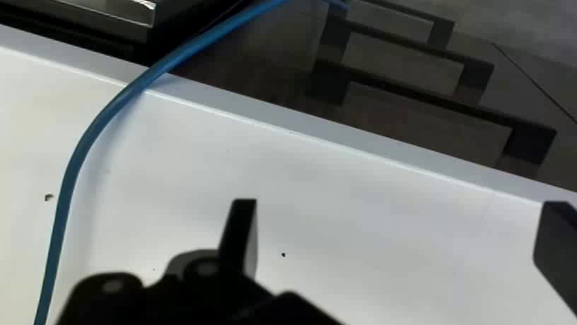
Comparing pixel x=506, y=60 with pixel x=234, y=180, the object at greater depth is pixel x=506, y=60.
Of pixel x=205, y=153 and pixel x=532, y=37, the one in front from the camera's view is pixel x=205, y=153.
From where the picture was taken, pixel x=132, y=265 is about 41 centimeters away.
Seen from the camera, pixel x=82, y=260 lies at a depth of 41 centimeters.
